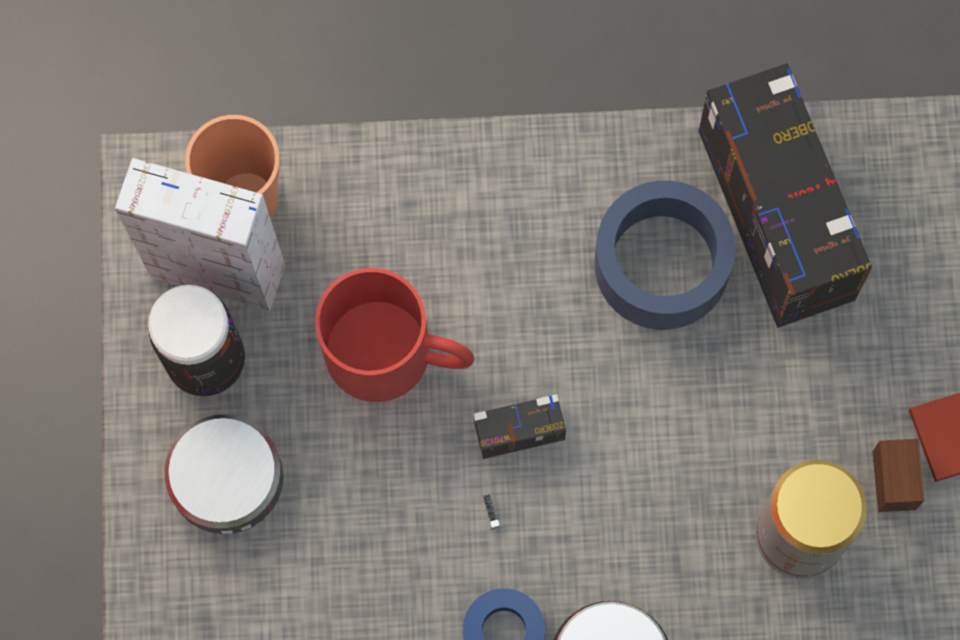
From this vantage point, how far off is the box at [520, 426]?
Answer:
The camera is 182 centimeters from the box at [520, 426].
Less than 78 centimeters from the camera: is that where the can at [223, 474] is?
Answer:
no
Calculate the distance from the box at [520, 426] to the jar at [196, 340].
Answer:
Close to 25 centimeters.
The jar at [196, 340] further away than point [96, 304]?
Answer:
no
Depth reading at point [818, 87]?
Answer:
It's about 267 centimeters away.
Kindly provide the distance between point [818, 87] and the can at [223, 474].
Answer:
I'd say 108 centimeters.
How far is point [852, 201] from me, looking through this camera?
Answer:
Looks like 190 centimeters.
